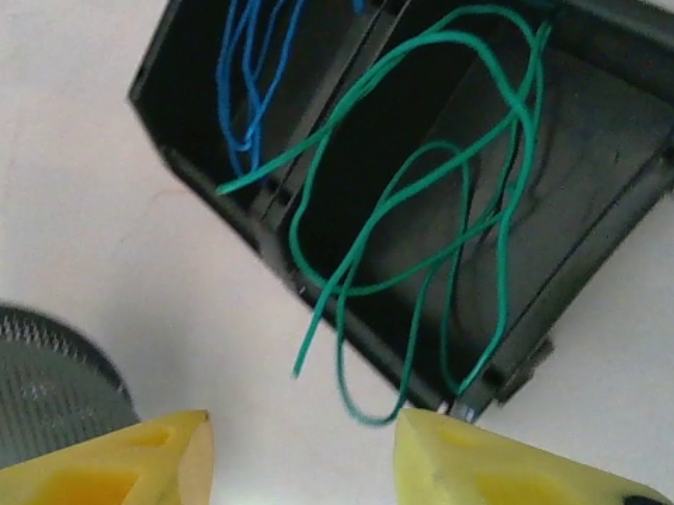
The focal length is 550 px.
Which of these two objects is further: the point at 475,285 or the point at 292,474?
the point at 292,474

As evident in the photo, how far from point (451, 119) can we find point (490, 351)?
12.9cm

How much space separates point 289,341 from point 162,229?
5.34 inches

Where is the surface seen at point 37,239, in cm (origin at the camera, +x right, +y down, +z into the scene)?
(-27.4, -1.2, 48.4)

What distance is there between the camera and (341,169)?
0.823 ft

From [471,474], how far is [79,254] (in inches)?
17.58

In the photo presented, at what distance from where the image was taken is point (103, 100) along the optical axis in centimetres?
43.1

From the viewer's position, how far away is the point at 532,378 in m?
0.264

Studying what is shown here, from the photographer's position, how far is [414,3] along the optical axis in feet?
0.695

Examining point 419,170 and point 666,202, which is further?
point 419,170

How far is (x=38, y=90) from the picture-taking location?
0.481 m

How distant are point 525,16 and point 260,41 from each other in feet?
0.442

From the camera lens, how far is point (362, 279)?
30.7cm

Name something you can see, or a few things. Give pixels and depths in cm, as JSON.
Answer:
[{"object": "black tray", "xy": [636, 87], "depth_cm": 23.7}]

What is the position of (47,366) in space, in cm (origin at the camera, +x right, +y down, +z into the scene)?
(-14.4, 5.7, 26.5)

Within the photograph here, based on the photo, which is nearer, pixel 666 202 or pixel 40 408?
pixel 666 202

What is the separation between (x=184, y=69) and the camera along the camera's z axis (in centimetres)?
30.2

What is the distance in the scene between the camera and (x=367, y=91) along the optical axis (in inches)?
8.51
